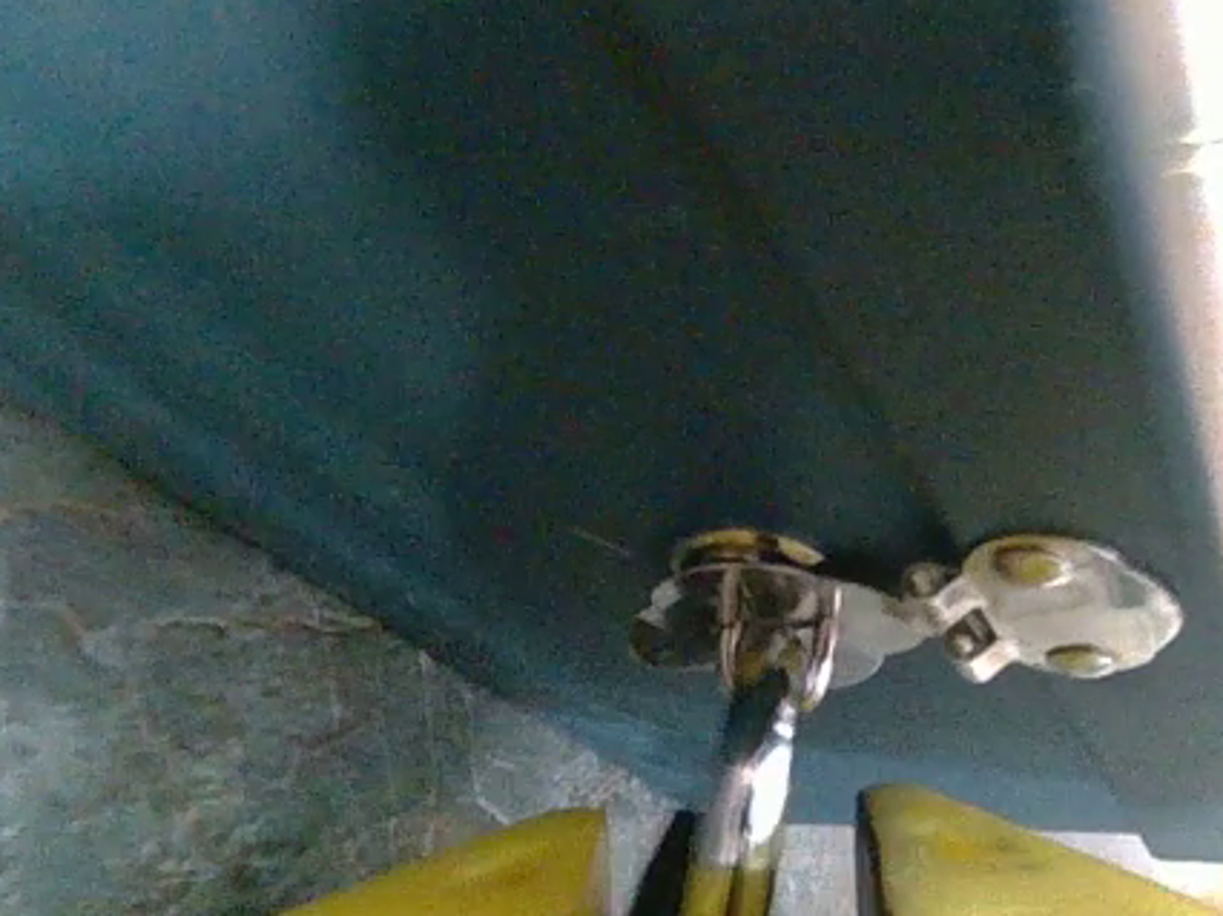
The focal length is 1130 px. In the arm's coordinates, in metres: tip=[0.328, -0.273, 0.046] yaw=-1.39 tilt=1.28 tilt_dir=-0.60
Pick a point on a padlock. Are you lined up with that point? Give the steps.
Padlock: at (750, 808)
Spot straight below the gripper: (415, 846)
Gap right in the image ≈ -0.014 m, ignoring height (the point only appears right of the landing spot because of the viewpoint)
Gap up in the image ≈ 0.004 m
Image right, in the arm's axes = (cos(yaw), sin(yaw)) = (cos(-1.39), sin(-1.39)) = (0.180, -0.984)
Image up, in the arm's axes = (-sin(yaw), cos(yaw)) = (0.984, 0.180)
Move = gap right * image right + gap up * image up = -0.014 * (0.180, -0.984) + 0.004 * (0.984, 0.180) = (0.001, 0.014) m
Target = tip + move = (0.328, -0.273) + (0.001, 0.014) = (0.329, -0.259) m
Distance to move = sqrt(0.001^2 + 0.014^2) = 0.014 m
Lined up (within 0.02 m)? 0.014 < 0.02, so yes
